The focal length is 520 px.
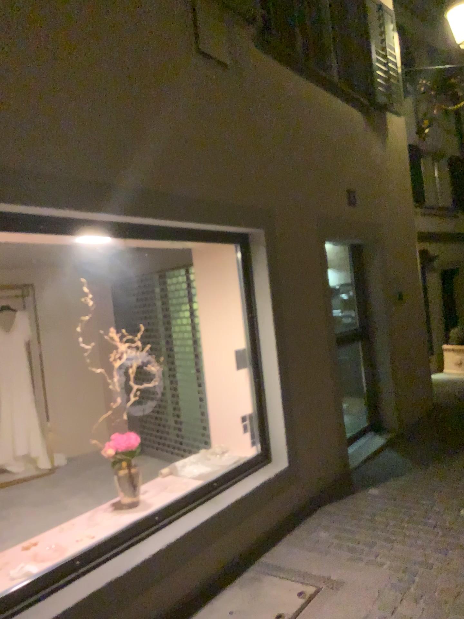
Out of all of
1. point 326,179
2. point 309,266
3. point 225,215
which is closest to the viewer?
point 225,215

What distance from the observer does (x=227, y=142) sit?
136 inches

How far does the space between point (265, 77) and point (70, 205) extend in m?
2.25

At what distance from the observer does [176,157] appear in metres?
3.01

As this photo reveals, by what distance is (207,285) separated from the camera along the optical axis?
13.3 ft

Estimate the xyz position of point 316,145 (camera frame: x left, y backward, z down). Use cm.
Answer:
(-75, -458, -139)

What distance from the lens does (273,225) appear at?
150 inches

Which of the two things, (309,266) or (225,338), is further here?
(309,266)

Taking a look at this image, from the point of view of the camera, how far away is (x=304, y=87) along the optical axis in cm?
447

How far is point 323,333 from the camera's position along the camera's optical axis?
427cm

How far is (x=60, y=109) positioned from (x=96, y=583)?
7.07 ft

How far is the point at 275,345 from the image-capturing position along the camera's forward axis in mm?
3789

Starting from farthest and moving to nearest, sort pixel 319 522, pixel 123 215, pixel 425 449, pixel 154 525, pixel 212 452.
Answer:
pixel 425 449 → pixel 212 452 → pixel 319 522 → pixel 154 525 → pixel 123 215

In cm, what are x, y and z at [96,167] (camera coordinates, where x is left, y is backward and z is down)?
(65, -252, -66)

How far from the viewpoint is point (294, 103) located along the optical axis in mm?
4297

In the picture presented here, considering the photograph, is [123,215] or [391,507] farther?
[391,507]

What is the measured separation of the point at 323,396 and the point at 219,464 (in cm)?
112

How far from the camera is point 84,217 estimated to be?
2436mm

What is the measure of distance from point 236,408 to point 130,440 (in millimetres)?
1064

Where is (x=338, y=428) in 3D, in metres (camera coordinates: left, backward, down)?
(-0.89, -4.31, 1.04)

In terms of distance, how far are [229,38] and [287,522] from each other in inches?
133

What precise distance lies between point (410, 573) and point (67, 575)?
6.00 ft

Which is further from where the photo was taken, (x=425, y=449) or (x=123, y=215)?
(x=425, y=449)
